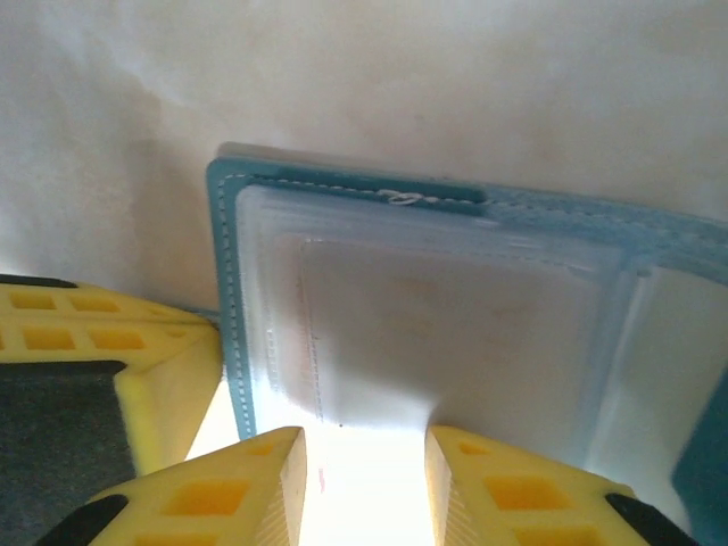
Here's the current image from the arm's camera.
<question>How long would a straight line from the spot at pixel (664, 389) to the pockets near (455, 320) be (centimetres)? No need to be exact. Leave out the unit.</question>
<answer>4</answer>
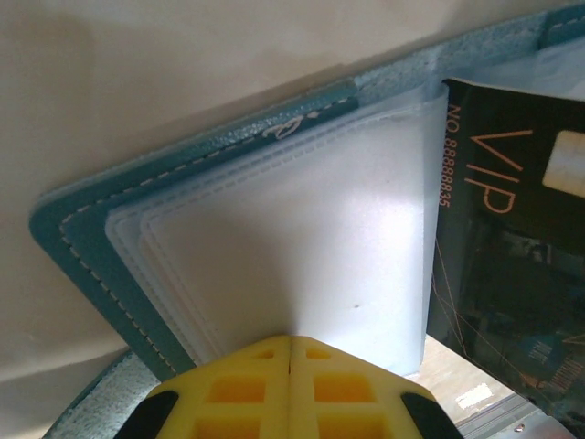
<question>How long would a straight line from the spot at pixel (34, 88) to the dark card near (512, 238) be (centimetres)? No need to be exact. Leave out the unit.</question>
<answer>9</answer>
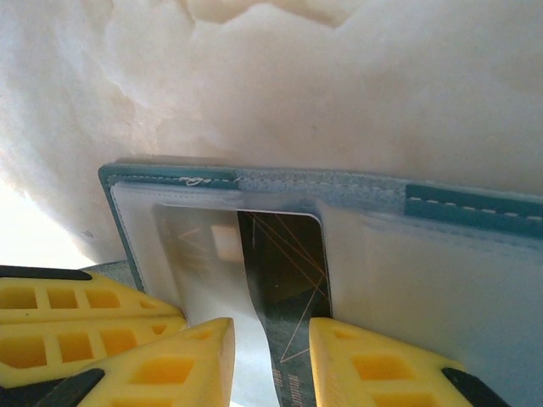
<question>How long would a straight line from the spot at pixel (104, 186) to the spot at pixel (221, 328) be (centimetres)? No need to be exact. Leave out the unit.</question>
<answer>7</answer>
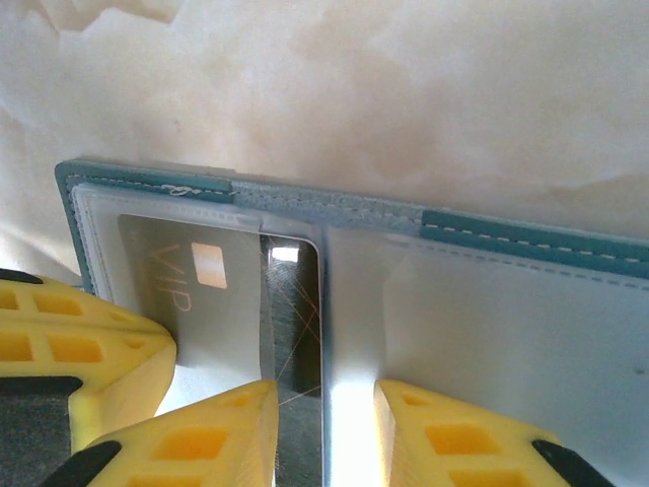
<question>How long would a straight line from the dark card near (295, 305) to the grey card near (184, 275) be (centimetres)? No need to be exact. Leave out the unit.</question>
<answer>3</answer>
